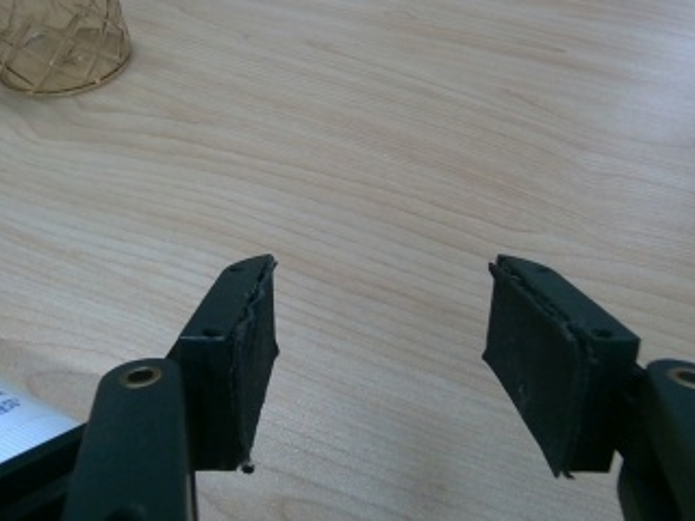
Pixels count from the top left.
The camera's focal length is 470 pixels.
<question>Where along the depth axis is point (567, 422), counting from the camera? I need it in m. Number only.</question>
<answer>0.074</answer>
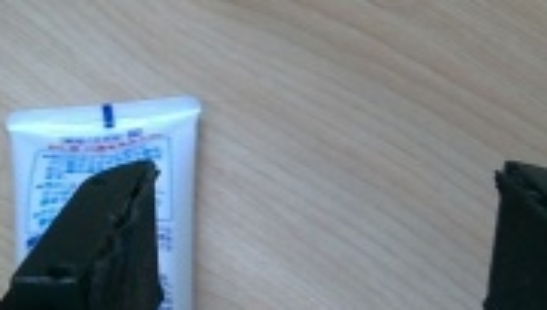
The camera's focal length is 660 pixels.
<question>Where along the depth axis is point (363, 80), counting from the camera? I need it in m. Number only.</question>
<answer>0.230</answer>
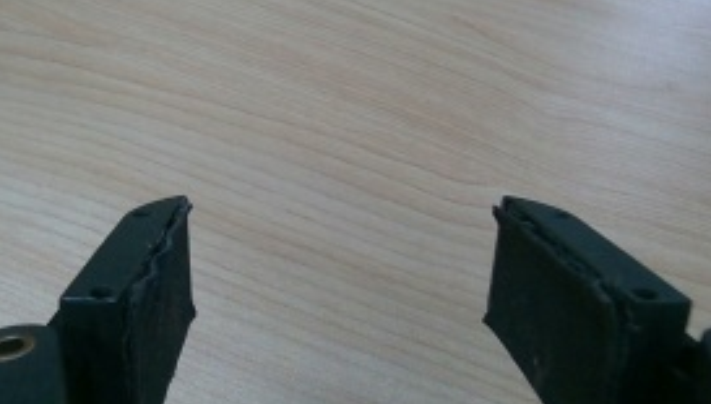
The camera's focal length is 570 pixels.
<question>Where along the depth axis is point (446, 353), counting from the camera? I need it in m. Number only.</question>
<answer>0.159</answer>
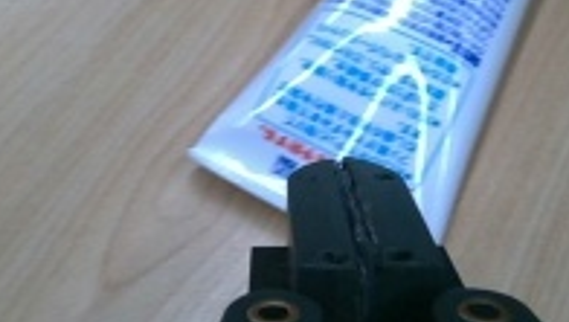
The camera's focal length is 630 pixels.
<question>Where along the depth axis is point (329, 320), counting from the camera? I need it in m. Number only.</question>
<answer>0.075</answer>
